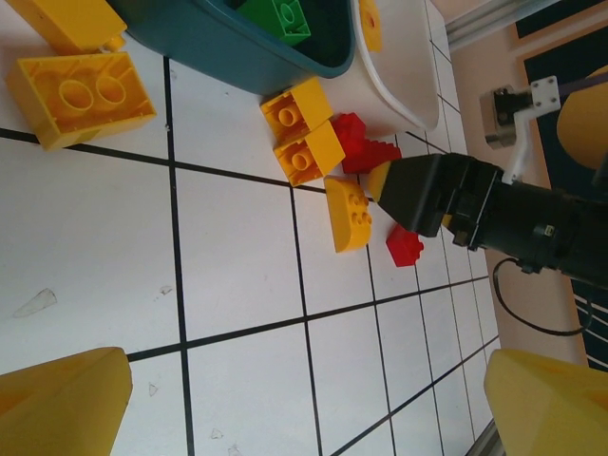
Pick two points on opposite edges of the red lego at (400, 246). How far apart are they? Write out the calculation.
True size ≈ 3.9 cm
Endpoints: (386, 239), (419, 256)
Apparent size = √((419 - 386)² + (256 - 239)²) = 37 px
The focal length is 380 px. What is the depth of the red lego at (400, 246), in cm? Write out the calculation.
Depth = focal length · true size / apparent size = 380 · 3.9 / 37 = 40.1 cm
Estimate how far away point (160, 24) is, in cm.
18.9
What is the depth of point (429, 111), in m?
0.375
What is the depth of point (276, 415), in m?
0.236
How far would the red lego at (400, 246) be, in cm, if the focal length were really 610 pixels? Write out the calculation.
Depth = focal length · true size / apparent size = 610 · 3.9 / 37 = 64.3 cm
